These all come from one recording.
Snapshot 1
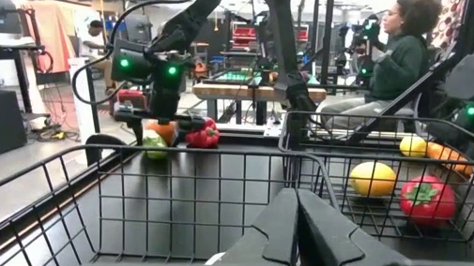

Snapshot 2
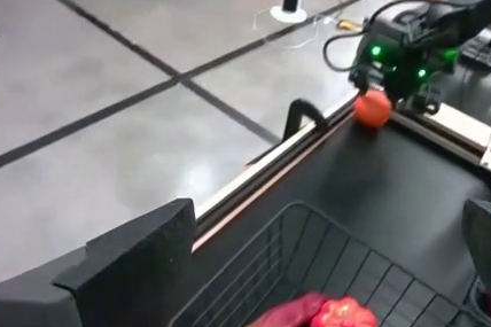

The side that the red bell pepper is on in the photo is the right.
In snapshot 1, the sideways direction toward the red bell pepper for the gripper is right.
